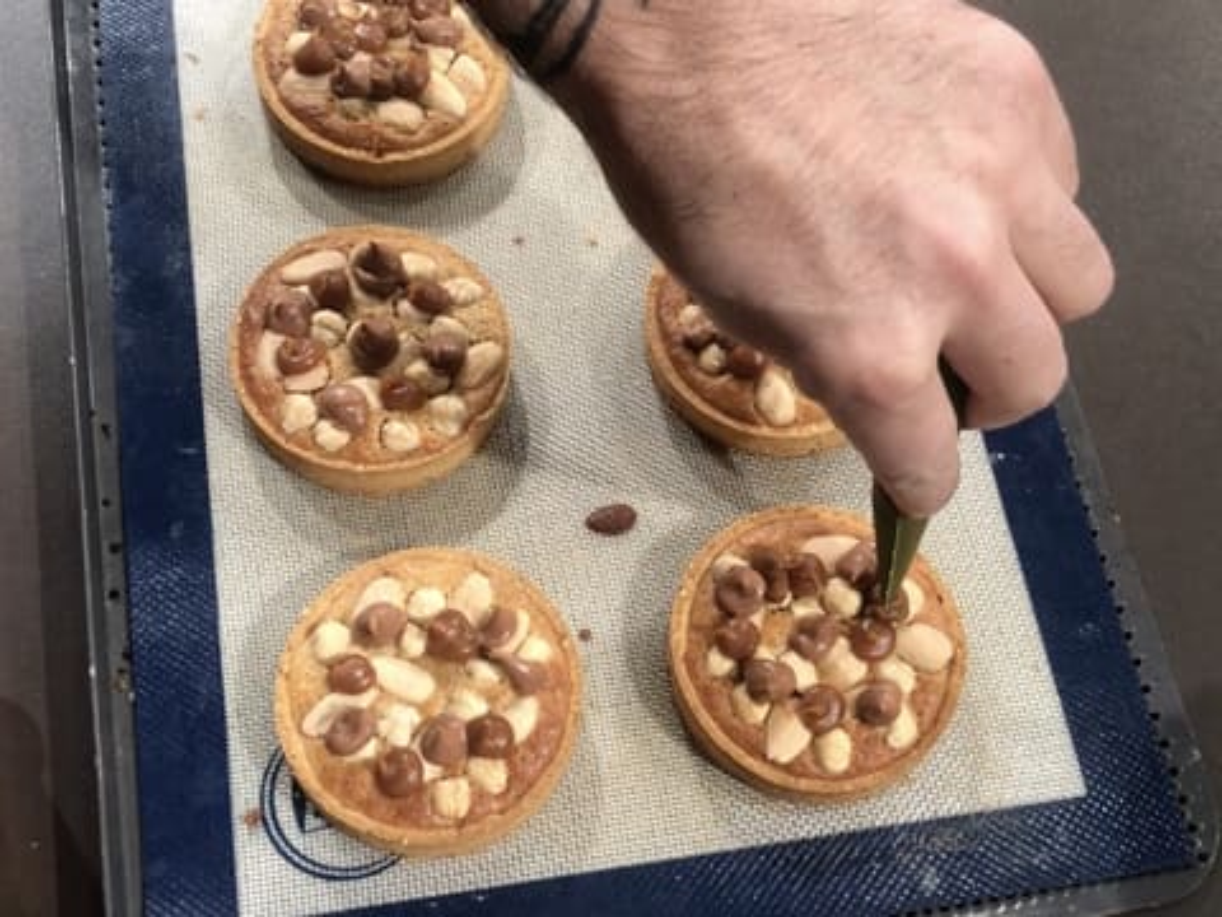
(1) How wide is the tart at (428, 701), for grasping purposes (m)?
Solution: 0.081 metres
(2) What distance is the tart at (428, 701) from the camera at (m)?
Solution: 0.616 metres
